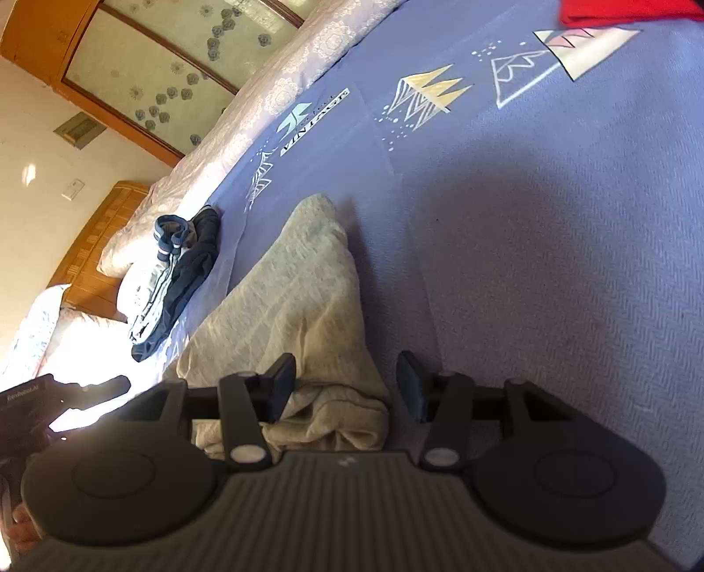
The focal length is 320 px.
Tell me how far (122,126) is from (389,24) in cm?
227.1

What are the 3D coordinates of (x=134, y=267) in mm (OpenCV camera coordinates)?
(-828, -58, 1127)

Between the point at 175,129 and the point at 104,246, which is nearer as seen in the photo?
the point at 104,246

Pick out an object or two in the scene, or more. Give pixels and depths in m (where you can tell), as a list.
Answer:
- pale quilt (282, 88): 0.731 m
- pants (303, 308)

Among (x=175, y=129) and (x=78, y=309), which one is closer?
(x=78, y=309)

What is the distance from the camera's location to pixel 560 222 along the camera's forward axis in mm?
141

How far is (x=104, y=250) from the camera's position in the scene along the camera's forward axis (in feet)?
4.279

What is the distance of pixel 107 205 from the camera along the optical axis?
1515 millimetres

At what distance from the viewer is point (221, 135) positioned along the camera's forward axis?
1139 mm

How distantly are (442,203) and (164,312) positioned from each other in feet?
1.917

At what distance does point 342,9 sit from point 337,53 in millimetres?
134

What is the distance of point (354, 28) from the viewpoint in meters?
0.618

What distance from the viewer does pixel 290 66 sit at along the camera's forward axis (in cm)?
71.3

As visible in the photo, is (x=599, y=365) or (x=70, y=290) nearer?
(x=599, y=365)

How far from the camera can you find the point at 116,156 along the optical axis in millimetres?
1791

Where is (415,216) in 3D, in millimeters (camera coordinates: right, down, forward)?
(53, -47, 231)

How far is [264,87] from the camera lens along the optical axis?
84.5 cm

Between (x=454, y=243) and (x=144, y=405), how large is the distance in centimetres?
17.9
